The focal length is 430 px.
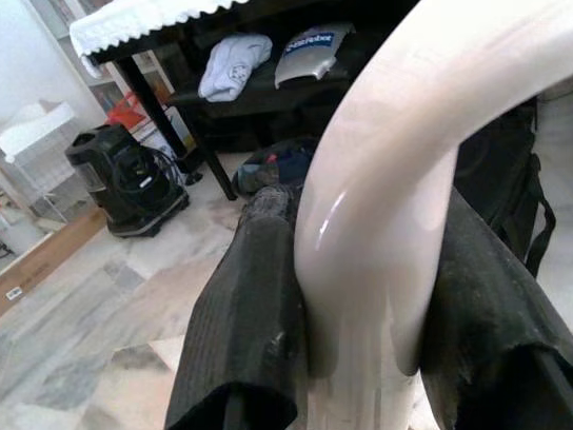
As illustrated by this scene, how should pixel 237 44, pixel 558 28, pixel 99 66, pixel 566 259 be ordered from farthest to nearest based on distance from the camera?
pixel 99 66
pixel 237 44
pixel 566 259
pixel 558 28

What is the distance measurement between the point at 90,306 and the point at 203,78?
0.787 m

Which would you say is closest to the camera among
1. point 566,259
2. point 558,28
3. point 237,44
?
point 558,28

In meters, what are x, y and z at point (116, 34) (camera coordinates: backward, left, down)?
(-1.346, 0.535, -0.571)

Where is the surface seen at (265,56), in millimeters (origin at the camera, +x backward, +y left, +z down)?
(-1197, 57, -452)

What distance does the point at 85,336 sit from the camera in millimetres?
1240

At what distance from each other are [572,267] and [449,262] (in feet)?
3.357

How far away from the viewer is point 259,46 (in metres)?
1.184

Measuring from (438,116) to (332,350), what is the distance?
0.138 feet

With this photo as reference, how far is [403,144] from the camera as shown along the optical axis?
68 mm

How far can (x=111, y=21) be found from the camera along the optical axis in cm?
132.3

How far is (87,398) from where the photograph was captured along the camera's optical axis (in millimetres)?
1058

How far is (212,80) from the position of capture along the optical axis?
1.156m

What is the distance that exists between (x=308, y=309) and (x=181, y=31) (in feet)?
4.315

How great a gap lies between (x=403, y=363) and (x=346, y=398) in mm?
12

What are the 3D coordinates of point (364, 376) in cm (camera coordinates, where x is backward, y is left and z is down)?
(-7.1, -1.3, 2.7)

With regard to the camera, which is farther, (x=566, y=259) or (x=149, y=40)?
(x=149, y=40)

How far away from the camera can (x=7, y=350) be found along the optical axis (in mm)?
1317

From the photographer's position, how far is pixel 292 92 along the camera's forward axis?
104.1cm

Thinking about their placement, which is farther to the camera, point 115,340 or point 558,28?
point 115,340

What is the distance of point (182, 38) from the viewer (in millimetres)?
1241

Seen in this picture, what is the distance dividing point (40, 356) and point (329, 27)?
1213 mm

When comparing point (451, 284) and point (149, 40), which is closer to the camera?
point (451, 284)
